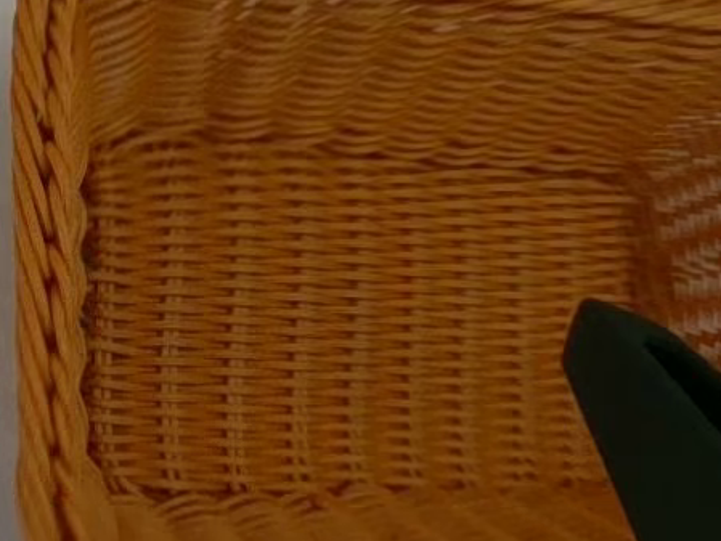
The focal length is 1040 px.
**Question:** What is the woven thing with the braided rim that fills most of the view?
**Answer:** It is a wicker-style basket, seen from above.

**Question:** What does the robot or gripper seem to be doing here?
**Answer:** The gripper is positioned over an empty container, perhaps about to place something in it or having just taken something out.

**Question:** Which lies at a shorter distance from the camera: pixel (217, 132) or pixel (32, 116)?
**Answer:** pixel (32, 116)

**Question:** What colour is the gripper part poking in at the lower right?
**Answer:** Very dark, nearly black

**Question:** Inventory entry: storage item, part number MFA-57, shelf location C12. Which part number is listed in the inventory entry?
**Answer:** The part number listed is MFA-57.

